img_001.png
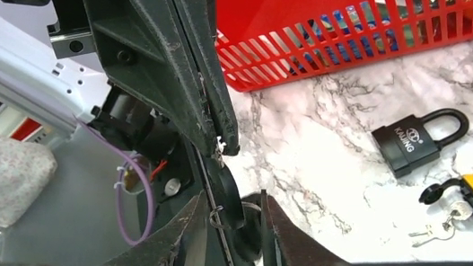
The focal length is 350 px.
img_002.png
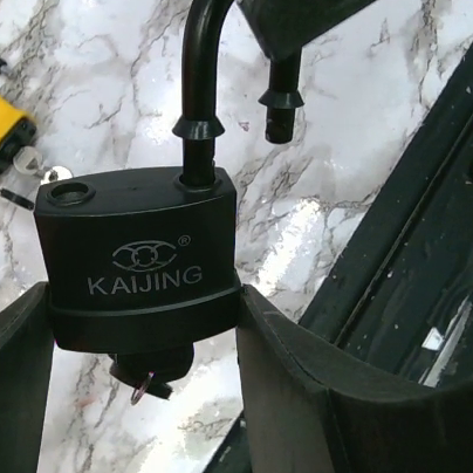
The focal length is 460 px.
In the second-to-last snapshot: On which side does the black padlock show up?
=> Right.
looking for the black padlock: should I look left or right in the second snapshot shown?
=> Left.
